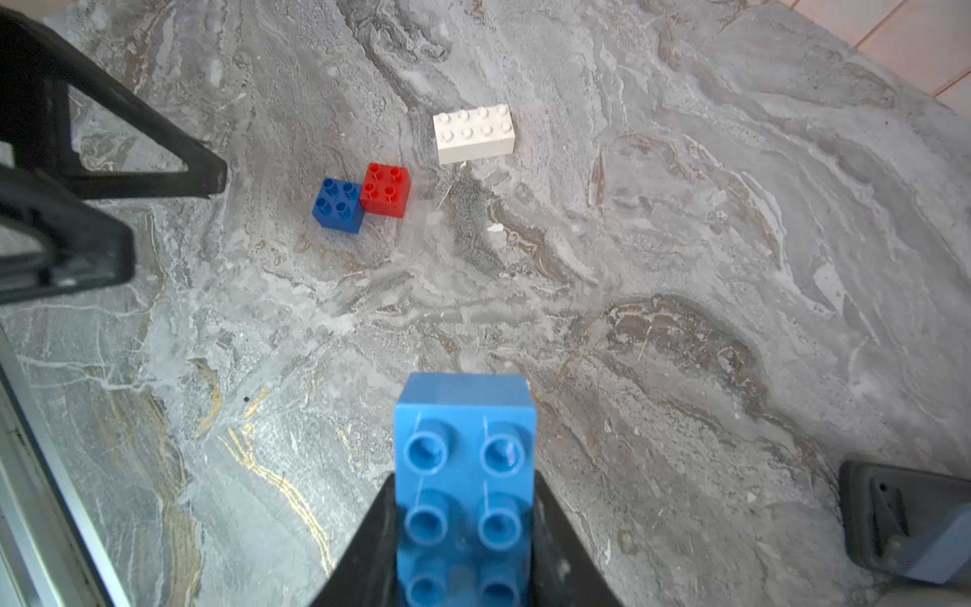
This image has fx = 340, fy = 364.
What's the minimum gripper opening that fits around the red square brick at column 386, row 188?
[a] 3.5 centimetres
[b] 1.9 centimetres
-> a
Figure out the length of the white brick at column 473, row 133.
[a] 12.0 centimetres
[b] 6.3 centimetres
-> b
How much distance lies between the white brick at column 473, row 133 and the blue square brick at column 463, row 418, point to point?
[a] 53.4 centimetres
[b] 25.2 centimetres
-> b
depth of the white brick at column 473, row 133
[a] 53.2 centimetres
[b] 27.8 centimetres
[c] 14.5 centimetres
-> b
